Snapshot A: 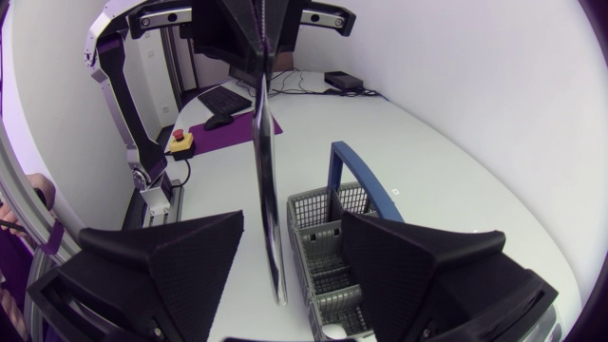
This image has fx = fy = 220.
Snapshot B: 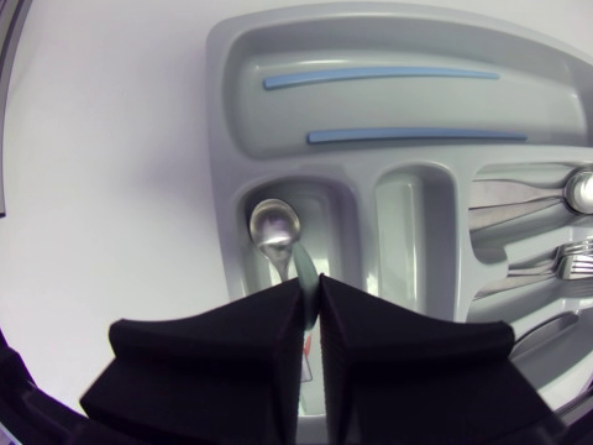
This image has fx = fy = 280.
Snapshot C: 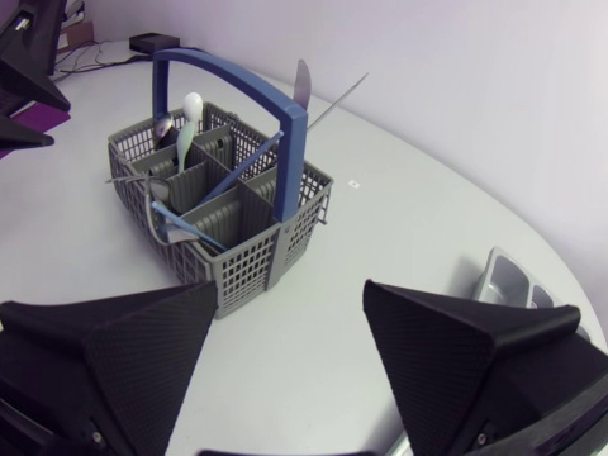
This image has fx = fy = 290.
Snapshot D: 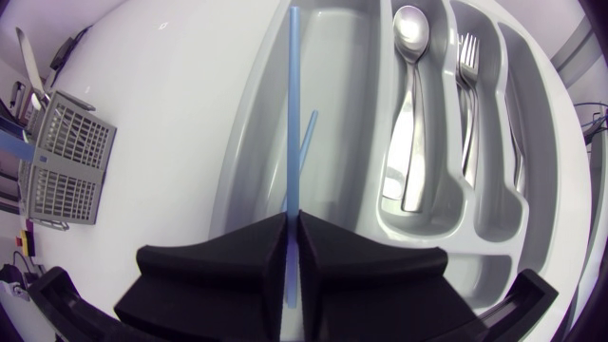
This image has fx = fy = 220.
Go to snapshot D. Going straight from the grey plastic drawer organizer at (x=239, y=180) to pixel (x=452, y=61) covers 20 cm.
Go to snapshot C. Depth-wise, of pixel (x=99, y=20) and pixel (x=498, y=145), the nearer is pixel (x=498, y=145).
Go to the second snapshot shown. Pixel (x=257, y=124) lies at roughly 16 cm from the camera.
